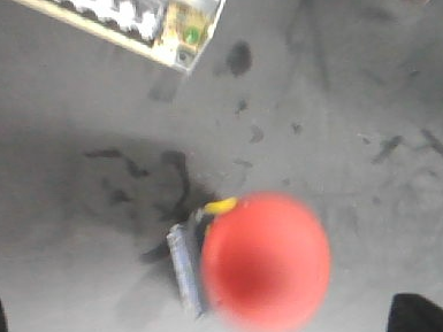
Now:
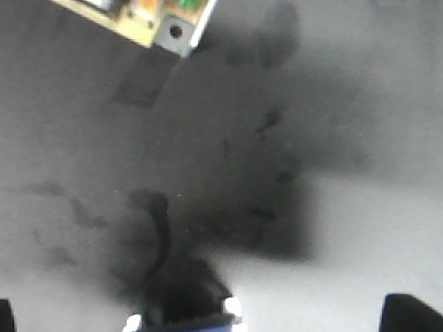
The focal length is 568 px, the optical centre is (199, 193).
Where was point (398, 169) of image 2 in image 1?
[318, 133]
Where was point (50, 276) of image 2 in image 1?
[115, 210]
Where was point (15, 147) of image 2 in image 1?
[90, 127]
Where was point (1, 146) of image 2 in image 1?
[82, 127]
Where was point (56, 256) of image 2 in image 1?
[118, 196]
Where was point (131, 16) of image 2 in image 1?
[158, 47]
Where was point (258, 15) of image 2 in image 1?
[226, 48]
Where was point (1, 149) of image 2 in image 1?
[82, 129]
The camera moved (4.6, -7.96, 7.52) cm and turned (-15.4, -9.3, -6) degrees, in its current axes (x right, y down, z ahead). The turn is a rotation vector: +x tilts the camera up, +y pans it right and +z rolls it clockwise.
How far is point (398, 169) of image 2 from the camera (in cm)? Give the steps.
Match in image 1: (318, 133)
Lens distortion: small
With the camera's turn undone = (318, 133) rotated by (15.4, 9.3, 6) degrees = (446, -18)
Parallax in y = -18 - 169 = -187 px
Pixels from centre = -18 - 193 = -211 px
Depth = (focal length · move down - pixels from centre · move ahead) / parallax = (568 · (-7.96) - (-211) · 7.52) / (-187) = (-4521.28 - (-1586.72)) / (-187) = -2934.56 / (-187) = 15.7 cm
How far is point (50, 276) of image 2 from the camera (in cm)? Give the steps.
Match in image 1: (115, 210)
Lens distortion: small
With the camera's turn undone = (115, 210) rotated by (15.4, 9.3, 6) degrees = (214, 51)
Parallax in y = 51 - 276 = -225 px
Pixels from centre = 51 - 193 = -142 px
Depth = (focal length · move down - pixels from centre · move ahead) / parallax = (568 · (-7.96) - (-142) · 7.52) / (-225) = (-4521.28 - (-1067.84)) / (-225) = -3453.44 / (-225) = 15.3 cm
